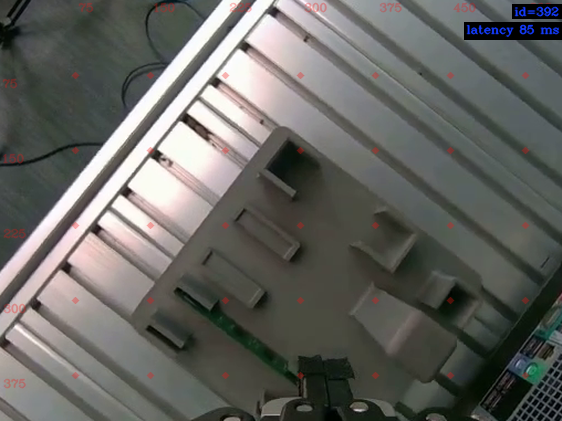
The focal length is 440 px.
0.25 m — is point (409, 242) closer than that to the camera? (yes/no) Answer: No.
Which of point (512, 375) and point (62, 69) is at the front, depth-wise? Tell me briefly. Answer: In the comparison between point (512, 375) and point (62, 69), the closer to the camera is point (512, 375).
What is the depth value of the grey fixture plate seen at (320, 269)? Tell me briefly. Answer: The depth of the grey fixture plate seen at (320, 269) is 0.360 m.
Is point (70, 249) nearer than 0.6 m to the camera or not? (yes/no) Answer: Yes.
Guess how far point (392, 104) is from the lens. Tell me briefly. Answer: Measured from the camera, point (392, 104) is 0.374 m away.
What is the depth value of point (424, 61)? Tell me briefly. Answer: Point (424, 61) lies at roughly 0.374 m from the camera.
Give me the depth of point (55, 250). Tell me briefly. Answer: Relative to the camera, point (55, 250) sits at a depth of 0.369 m.
